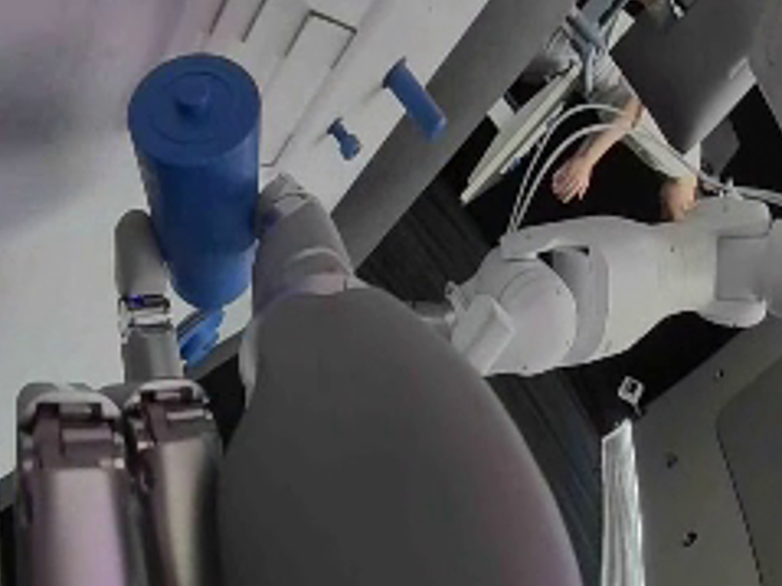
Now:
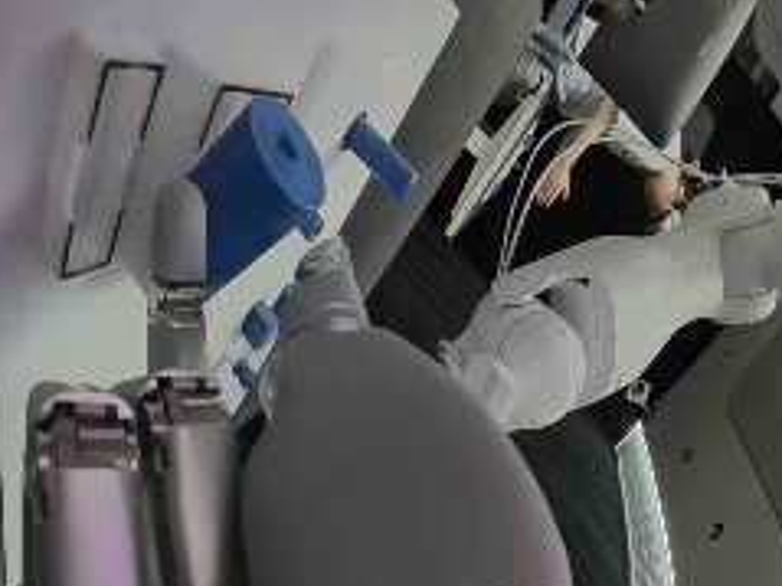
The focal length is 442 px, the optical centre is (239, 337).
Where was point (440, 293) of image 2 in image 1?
[446, 253]
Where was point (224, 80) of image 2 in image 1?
[311, 6]
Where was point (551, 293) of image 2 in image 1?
[553, 254]
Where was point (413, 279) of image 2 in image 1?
[422, 238]
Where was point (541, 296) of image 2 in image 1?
[544, 255]
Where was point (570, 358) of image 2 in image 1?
[564, 316]
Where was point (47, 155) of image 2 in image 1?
[169, 37]
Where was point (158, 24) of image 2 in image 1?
out of view
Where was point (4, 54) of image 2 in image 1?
out of view
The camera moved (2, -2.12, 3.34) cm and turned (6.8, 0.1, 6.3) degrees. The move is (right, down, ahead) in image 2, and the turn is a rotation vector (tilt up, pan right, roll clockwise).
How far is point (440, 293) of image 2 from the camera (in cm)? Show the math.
Same point in image 1: (446, 253)
Lens distortion: too large to triangulate
Estimated depth: about 196.9 cm
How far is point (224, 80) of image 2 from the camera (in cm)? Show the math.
Same point in image 1: (311, 6)
Lens distortion: too large to triangulate
Estimated depth: about 11.6 cm
